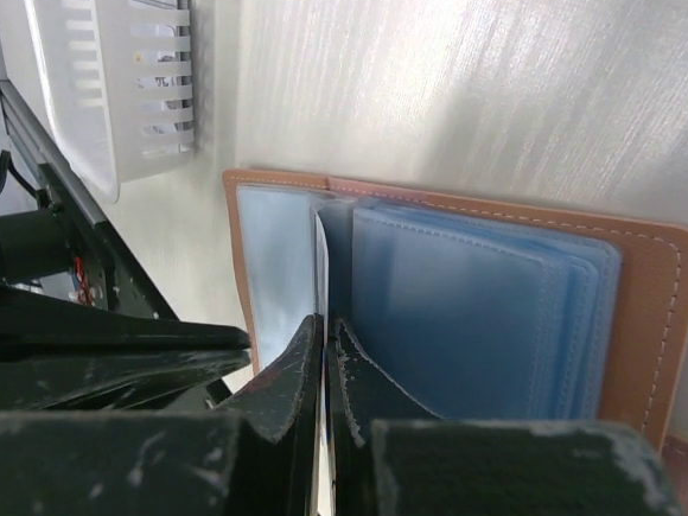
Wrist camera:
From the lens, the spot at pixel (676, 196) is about 8.1 centimetres away.
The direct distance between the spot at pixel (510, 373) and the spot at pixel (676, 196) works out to 5.0 centimetres.
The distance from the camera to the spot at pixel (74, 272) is 43.9 centimetres.
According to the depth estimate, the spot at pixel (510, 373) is 10.9 centimetres from the camera.
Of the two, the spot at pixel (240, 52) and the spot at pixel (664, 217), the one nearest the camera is the spot at pixel (664, 217).
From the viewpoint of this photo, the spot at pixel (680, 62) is 7.7 centimetres away.
